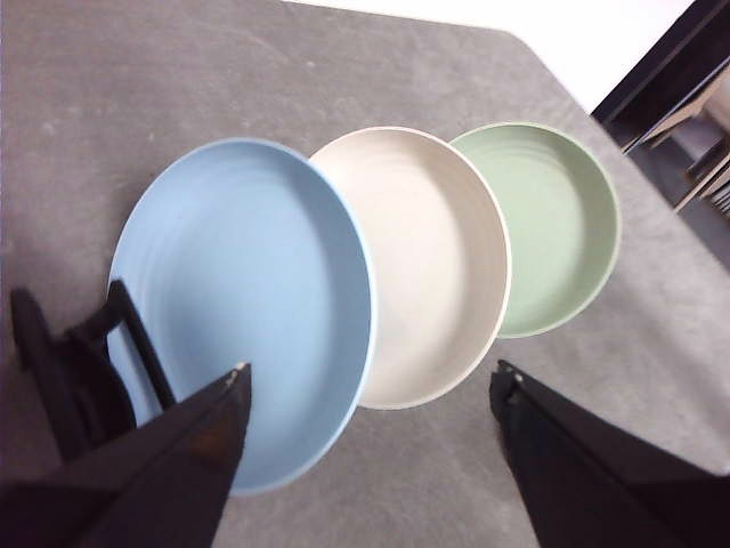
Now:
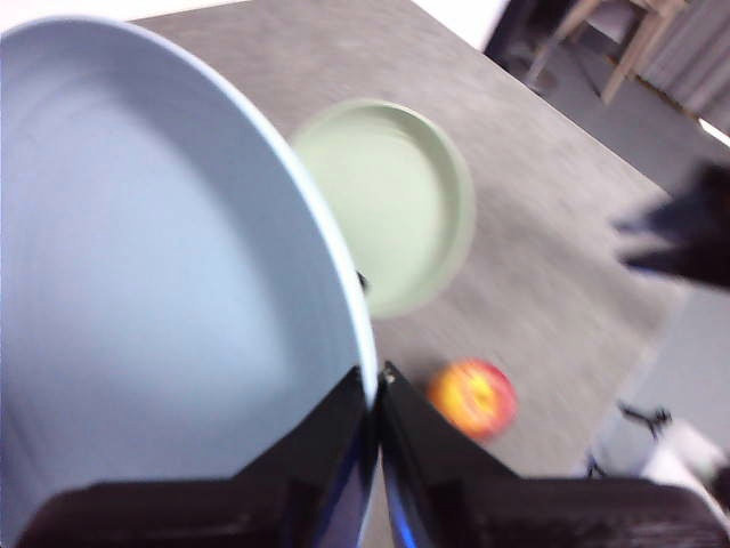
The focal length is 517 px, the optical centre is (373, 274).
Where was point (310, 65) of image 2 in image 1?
[446, 89]
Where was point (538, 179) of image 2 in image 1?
[641, 257]
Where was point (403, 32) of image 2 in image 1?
[532, 85]
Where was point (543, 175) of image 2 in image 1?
[645, 254]
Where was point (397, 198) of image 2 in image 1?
[536, 225]
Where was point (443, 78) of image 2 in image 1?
hidden
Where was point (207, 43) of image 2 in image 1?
[358, 43]
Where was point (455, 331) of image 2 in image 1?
[546, 378]
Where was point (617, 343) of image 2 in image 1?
[699, 440]
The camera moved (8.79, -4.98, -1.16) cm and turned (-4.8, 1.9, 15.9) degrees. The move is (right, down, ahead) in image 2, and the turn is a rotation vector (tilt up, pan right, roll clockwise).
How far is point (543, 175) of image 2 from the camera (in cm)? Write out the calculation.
Same point in image 1: (645, 254)
Lens distortion: small
With the camera's turn undone = (645, 254) rotated by (4.8, -1.9, -15.9) degrees = (605, 140)
Parallax in x = 605 - 543 = 62 px
Pixels from centre = 605 - 373 = 232 px
Depth = (focal length * move right - pixels from centre * move ahead) / parallax = (517 * 8.79 - 232 * (-1.16)) / 62 = (4544.43 - (-269.12)) / 62 = 4813.55 / 62 = 77.6 cm
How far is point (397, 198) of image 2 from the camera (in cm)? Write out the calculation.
Same point in image 1: (536, 225)
Lens distortion: small
With the camera's turn undone = (536, 225) rotated by (4.8, -1.9, -15.9) degrees = (494, 141)
Parallax in x = 494 - 397 = 97 px
Pixels from centre = 494 - 373 = 121 px
Depth = (focal length * move right - pixels from centre * move ahead) / parallax = (517 * 8.79 - 121 * (-1.16)) / 97 = (4544.43 - (-140.36)) / 97 = 4684.79 / 97 = 48.3 cm
